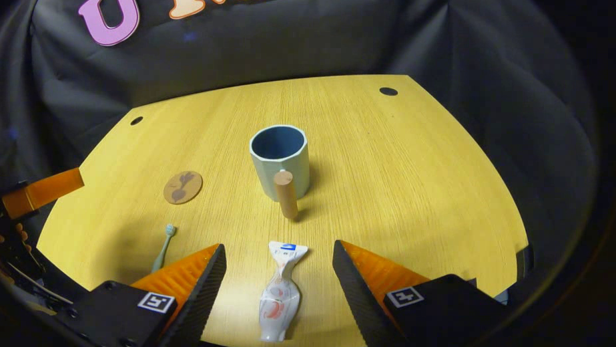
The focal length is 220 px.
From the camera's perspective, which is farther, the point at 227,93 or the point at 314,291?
the point at 227,93

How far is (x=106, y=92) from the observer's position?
0.47m

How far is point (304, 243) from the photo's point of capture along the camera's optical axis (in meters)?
0.27

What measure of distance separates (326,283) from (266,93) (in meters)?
0.56

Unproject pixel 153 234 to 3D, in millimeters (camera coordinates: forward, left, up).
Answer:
(265, 240, -119)

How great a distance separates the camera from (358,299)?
9.1cm

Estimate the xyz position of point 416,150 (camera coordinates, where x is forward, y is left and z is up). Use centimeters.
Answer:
(37.1, -20.8, 4.4)

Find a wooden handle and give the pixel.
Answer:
(286, 193)

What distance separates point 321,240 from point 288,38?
2.080ft

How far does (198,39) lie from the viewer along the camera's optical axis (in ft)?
1.59

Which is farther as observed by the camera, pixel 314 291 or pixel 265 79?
pixel 265 79

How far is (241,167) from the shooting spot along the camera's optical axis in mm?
370

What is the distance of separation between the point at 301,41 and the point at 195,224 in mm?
637

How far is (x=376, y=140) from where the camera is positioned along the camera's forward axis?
400mm

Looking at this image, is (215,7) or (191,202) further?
(215,7)

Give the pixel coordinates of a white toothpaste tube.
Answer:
(278,297)

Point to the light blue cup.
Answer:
(279, 158)

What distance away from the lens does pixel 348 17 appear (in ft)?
1.62

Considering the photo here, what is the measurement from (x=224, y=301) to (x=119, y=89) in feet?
2.74

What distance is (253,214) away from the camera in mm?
300
